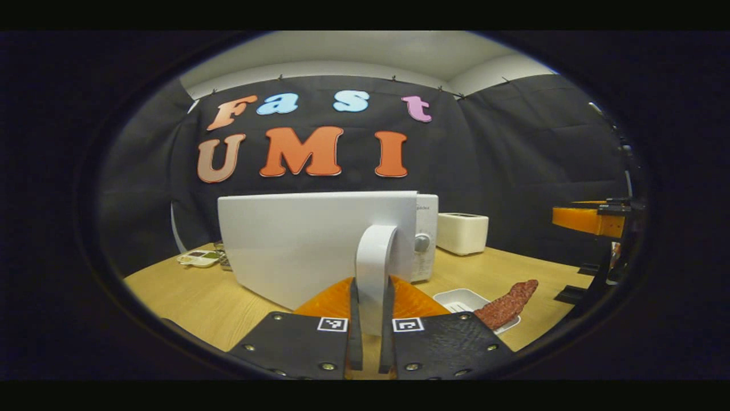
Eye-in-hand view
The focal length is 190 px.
depth from camera for the door handle at (373, 268) -> About 12.6 cm.
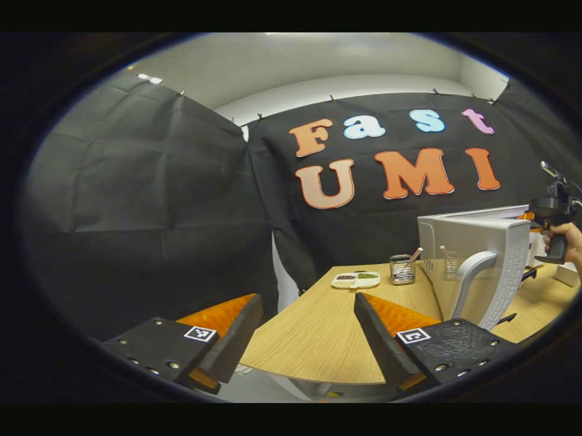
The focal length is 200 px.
depth from camera for the spot at (237, 100) -> About 197.8 cm.
